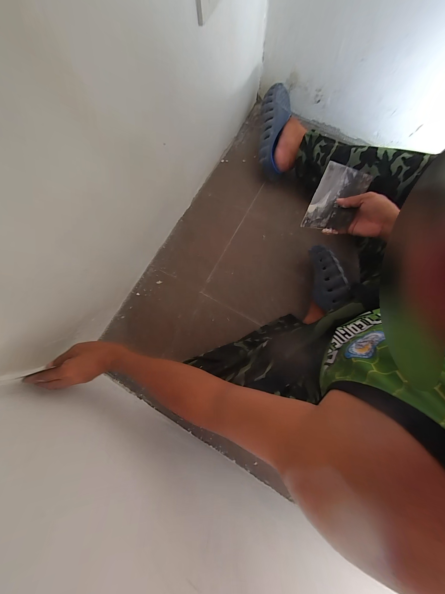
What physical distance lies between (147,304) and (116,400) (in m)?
0.263

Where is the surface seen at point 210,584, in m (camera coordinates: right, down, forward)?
(-0.017, 0.393, 0.276)

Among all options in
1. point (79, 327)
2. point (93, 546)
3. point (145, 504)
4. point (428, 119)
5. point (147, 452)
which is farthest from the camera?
point (428, 119)

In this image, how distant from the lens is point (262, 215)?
25.61 inches

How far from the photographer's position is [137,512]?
1.094 feet

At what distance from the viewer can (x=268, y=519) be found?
410 millimetres

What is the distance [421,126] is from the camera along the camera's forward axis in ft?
1.956

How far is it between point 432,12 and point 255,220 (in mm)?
562

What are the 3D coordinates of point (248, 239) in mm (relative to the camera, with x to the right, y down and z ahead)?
(84, -184, 648)

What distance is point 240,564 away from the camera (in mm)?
317

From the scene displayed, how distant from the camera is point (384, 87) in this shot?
0.564 meters

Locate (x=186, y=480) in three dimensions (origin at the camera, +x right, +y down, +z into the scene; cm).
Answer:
(-7.5, 38.6, 42.5)

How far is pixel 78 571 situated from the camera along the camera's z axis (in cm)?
24.3

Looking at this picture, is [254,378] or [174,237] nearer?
[254,378]

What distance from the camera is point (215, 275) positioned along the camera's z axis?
0.625m

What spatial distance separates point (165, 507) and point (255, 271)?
0.570 metres

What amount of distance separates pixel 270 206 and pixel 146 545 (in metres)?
0.792

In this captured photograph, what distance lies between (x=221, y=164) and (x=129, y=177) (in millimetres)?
332

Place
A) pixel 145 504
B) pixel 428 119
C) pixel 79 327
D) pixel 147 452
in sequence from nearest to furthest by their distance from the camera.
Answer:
1. pixel 145 504
2. pixel 147 452
3. pixel 79 327
4. pixel 428 119

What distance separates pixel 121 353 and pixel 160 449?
0.242m

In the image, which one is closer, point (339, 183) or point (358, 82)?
point (339, 183)

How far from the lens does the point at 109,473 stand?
363 millimetres

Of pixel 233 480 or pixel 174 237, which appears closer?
pixel 233 480
